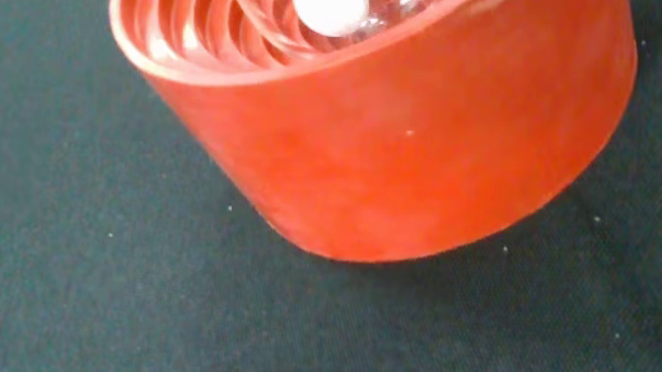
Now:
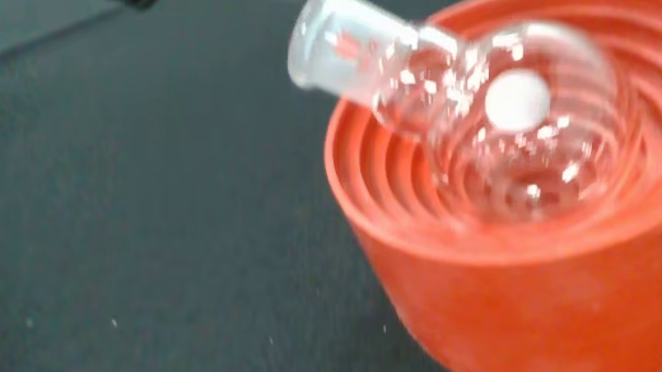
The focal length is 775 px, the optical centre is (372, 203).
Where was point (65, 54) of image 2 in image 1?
out of view
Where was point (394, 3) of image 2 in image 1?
out of view
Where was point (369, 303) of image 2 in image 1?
[219, 185]
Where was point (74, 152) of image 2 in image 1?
out of view
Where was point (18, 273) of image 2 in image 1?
out of view
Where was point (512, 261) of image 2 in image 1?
[287, 76]
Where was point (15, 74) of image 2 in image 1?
out of view
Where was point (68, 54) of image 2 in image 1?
out of view
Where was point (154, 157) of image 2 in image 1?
[18, 62]
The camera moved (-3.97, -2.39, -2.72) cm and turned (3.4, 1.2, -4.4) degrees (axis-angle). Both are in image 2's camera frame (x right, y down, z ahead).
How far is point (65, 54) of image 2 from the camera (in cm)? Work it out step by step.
In image 1: out of view, so can't triangulate
Depth ≈ 37.1 cm
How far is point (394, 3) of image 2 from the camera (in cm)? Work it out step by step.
In image 1: out of view, so can't triangulate
Depth ≈ 31.6 cm
